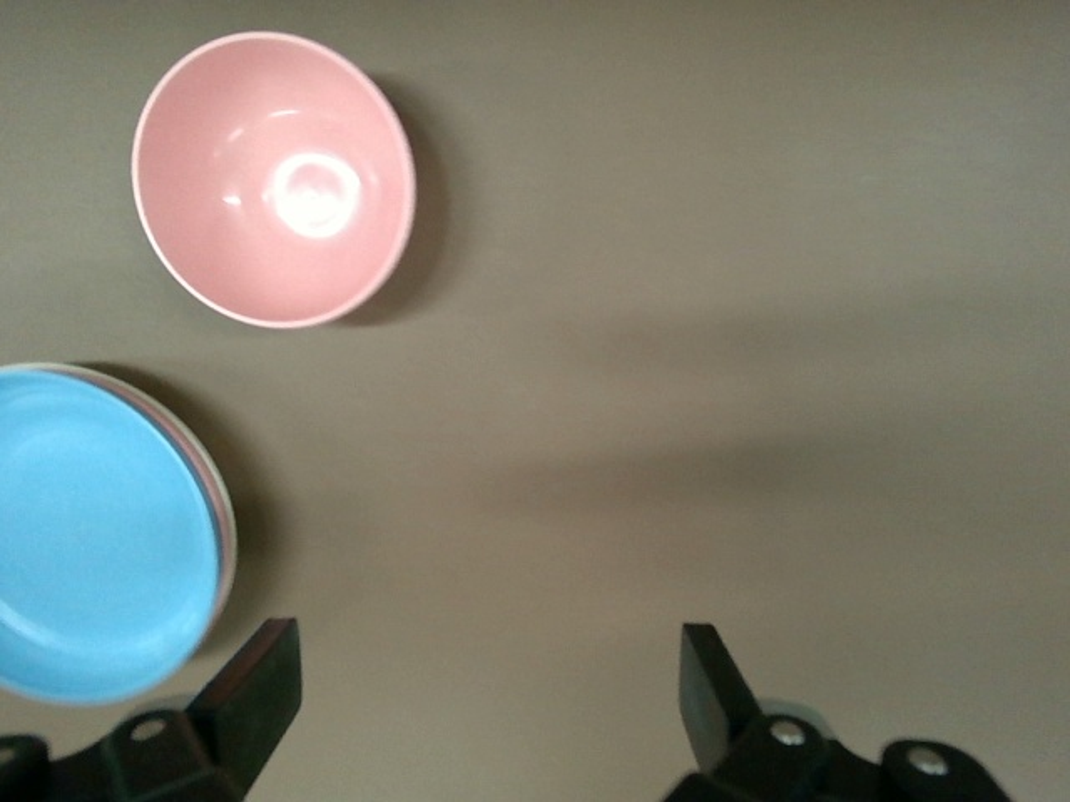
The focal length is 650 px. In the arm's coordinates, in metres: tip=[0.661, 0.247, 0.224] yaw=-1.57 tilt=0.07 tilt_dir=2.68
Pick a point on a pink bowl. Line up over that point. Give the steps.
Pink bowl: pixel (273, 171)
Spot straight below the gripper: (529, 433)
Error right in the image ≈ -0.137 m
Error up in the image ≈ 0.151 m
Image right, in the arm's axes = (cos(yaw), sin(yaw)) = (cos(-1.57), sin(-1.57)) = (0.001, -1.000)
Image up, in the arm's axes = (-sin(yaw), cos(yaw)) = (1.000, 0.001)
Move = error right × image right + error up × image up = -0.137 × (0.001, -1.000) + 0.151 × (1.000, 0.001) = (0.151, 0.137) m
Goal = tip + move = (0.661, 0.247) + (0.151, 0.137) = (0.812, 0.384) m
Length of the move = √(0.151² + 0.137²) = 0.204 m
Lined up before the move (within 0.02 m)? 0.204 ≥ 0.02, so no
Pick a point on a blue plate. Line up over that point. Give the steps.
Blue plate: pixel (109, 543)
Spot straight below the gripper: (529, 433)
Error right in the image ≈ -0.260 m
Error up in the image ≈ -0.065 m
Image right, in the arm's axes = (cos(yaw), sin(yaw)) = (cos(-1.57), sin(-1.57)) = (0.001, -1.000)
Image up, in the arm's axes = (-sin(yaw), cos(yaw)) = (1.000, 0.001)
Move = error right × image right + error up × image up = -0.260 × (0.001, -1.000) + (-0.065) × (1.000, 0.001) = (-0.065, 0.260) m
Goal = tip + move = (0.661, 0.247) + (-0.065, 0.260) = (0.596, 0.507) m
Length of the move = √((-0.065)² + 0.260²) = 0.268 m
Lined up before the move (within 0.02 m)? 0.268 ≥ 0.02, so no
